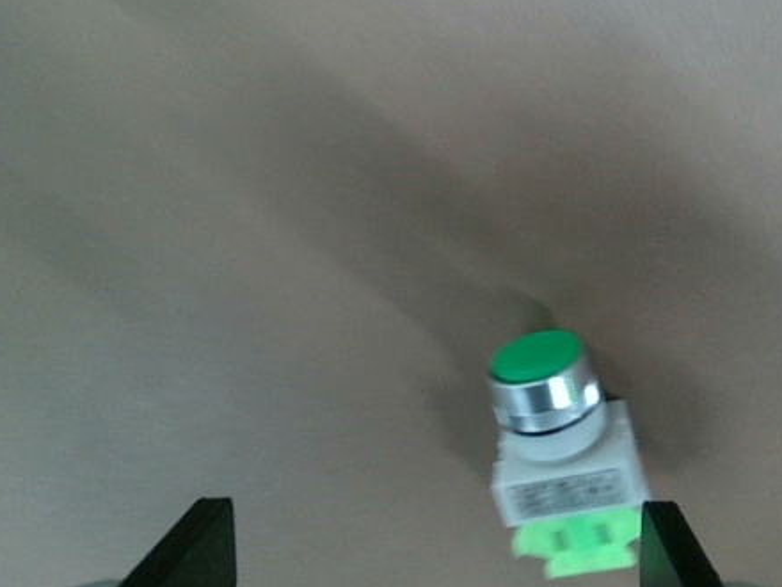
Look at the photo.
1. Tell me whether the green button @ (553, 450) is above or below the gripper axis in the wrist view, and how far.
0.8 centimetres up
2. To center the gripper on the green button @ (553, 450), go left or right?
right
